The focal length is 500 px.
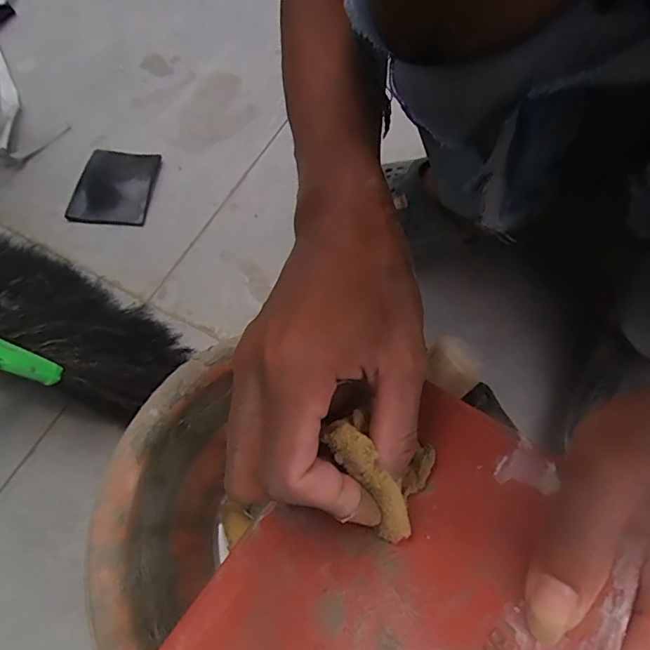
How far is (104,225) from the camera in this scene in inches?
21.21

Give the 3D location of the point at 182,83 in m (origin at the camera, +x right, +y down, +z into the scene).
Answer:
(-0.183, -0.309, 0.640)

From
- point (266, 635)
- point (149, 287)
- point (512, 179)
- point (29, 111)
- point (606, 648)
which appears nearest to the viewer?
point (606, 648)

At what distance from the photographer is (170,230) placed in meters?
0.542

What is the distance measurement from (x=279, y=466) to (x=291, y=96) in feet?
0.796

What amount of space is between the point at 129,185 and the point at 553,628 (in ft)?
1.793

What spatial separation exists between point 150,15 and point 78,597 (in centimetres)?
70.5

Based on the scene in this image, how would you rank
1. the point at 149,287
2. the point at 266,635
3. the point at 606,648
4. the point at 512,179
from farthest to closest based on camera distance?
the point at 149,287 > the point at 512,179 > the point at 266,635 > the point at 606,648

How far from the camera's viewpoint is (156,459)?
307 millimetres

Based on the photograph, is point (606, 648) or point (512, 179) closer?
point (606, 648)

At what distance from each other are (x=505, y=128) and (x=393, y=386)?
12.4cm

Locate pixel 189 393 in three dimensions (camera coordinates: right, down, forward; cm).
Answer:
(-8.5, 4.3, 31.2)

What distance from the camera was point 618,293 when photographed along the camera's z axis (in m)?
0.437

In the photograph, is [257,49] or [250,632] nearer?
[250,632]

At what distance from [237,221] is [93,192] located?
0.162 metres

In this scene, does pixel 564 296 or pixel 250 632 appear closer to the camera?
pixel 250 632

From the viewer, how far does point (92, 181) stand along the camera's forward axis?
557 millimetres

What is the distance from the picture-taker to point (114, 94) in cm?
63.1

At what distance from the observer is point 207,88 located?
2.087ft

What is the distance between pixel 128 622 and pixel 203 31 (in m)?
0.695

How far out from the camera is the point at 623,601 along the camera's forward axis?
173 mm

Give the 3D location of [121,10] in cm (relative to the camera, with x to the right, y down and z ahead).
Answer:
(-28.9, -44.8, 71.2)

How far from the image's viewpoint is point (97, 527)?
0.276 metres
